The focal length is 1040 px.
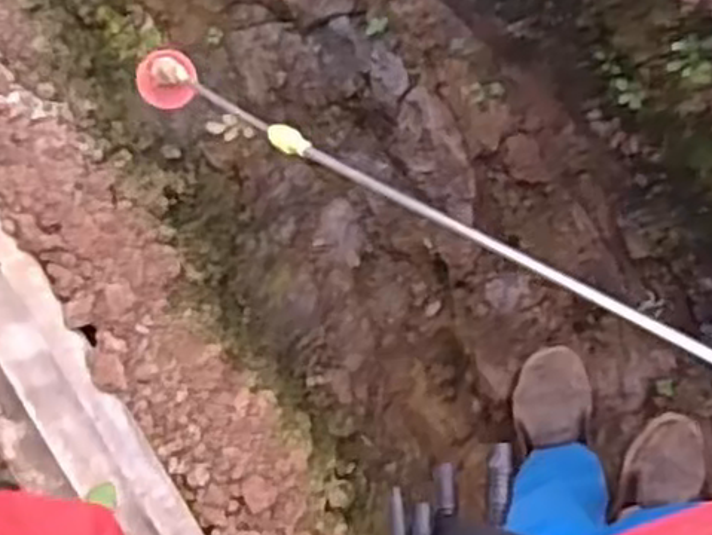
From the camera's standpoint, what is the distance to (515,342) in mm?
1318

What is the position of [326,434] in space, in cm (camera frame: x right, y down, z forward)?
(-3.7, 20.9, 128.0)

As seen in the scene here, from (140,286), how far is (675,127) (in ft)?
2.095

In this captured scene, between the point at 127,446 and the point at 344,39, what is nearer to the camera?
the point at 127,446

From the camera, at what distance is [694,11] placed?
1.131 meters

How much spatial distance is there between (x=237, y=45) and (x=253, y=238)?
25.4cm

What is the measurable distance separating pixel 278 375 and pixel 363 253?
20.0cm

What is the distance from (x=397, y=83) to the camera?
1.333m

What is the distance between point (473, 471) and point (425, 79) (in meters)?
0.520

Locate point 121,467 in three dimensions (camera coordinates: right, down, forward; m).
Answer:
(-0.241, 0.206, 1.054)

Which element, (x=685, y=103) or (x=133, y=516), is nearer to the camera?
(x=133, y=516)

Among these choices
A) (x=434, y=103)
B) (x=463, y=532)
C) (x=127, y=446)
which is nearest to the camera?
(x=463, y=532)

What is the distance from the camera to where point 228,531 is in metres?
1.156

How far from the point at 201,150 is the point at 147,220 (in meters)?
0.142

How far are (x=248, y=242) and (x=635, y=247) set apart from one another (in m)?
0.477

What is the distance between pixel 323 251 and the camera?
4.464 ft

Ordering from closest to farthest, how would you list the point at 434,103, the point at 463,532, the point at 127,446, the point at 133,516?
the point at 463,532 → the point at 133,516 → the point at 127,446 → the point at 434,103

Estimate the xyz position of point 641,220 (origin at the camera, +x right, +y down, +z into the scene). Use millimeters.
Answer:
(342, -54, 1264)

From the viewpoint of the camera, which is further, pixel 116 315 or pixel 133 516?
pixel 116 315

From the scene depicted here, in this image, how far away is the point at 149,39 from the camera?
1370 millimetres

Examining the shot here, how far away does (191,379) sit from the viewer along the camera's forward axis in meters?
1.180

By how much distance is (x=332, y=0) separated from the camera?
1.373 metres

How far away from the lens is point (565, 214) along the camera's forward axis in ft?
4.308
